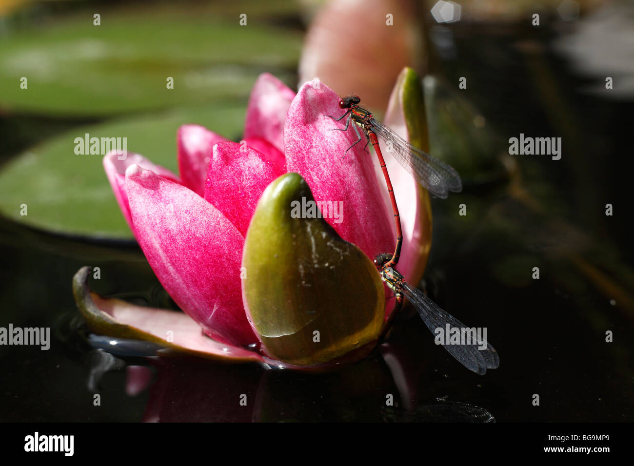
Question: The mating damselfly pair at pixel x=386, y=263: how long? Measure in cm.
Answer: roughly 6.5 centimetres

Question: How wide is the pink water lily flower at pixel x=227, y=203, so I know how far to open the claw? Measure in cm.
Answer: roughly 6.4 centimetres

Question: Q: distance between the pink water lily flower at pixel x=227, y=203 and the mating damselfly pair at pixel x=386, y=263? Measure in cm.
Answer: roughly 3.4 centimetres

